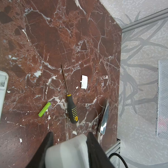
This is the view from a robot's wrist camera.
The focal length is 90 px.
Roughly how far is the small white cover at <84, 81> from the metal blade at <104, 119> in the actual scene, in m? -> Roughly 0.226 m in a straight line.
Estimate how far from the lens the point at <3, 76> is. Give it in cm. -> I'd estimate 17.0 cm.
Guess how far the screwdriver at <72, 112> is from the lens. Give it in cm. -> Close to 30.7 cm.
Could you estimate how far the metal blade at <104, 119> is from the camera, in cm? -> Estimated at 49.0 cm.
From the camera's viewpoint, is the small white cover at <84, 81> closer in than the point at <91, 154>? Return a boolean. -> false
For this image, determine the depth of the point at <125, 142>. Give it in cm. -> Around 67.7 cm.
